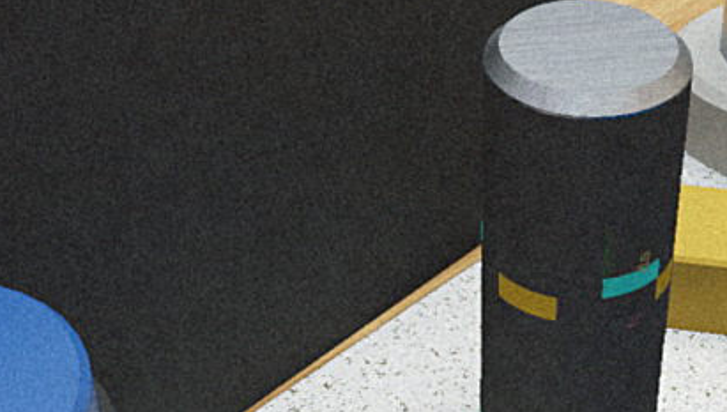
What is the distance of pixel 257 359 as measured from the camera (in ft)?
1.537

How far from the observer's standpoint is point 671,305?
0.489 metres

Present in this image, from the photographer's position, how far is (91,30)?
1.207 ft

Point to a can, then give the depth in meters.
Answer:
[579, 232], 0.387 meters

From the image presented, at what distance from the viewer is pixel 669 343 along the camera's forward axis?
0.491m

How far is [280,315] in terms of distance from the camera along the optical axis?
468mm

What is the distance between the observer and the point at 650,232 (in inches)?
15.47

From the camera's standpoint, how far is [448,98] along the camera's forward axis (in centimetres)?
48.4
